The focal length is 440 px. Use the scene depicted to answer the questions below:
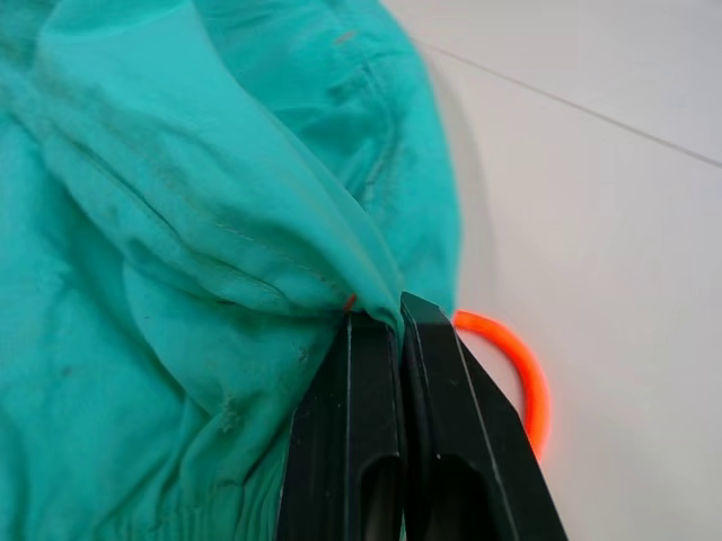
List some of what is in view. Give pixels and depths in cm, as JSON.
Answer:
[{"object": "orange drawstring", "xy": [517, 362], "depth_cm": 13.0}]

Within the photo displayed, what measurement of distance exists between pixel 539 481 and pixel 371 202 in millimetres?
82

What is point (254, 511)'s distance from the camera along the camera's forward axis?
0.264 feet

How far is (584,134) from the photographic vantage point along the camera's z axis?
0.645 feet

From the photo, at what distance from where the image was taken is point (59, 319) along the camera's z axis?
0.338 ft

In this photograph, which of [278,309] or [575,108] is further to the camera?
[575,108]

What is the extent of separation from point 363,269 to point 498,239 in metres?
0.090

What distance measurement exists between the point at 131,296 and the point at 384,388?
0.218 ft

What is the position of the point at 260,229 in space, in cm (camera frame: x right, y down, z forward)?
(-2.0, -0.7, 8.6)

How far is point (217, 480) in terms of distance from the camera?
0.083 m

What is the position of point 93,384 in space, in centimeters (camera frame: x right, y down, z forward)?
(-5.9, 2.6, 9.7)

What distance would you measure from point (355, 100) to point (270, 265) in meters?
0.097

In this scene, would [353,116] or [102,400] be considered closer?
[102,400]

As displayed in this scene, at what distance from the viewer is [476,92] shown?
8.62 inches

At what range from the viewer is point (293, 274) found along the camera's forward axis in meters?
0.085

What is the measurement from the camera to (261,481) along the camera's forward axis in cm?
8.2

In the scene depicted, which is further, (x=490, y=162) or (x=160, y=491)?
(x=490, y=162)

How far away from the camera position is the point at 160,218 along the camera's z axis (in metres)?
0.096
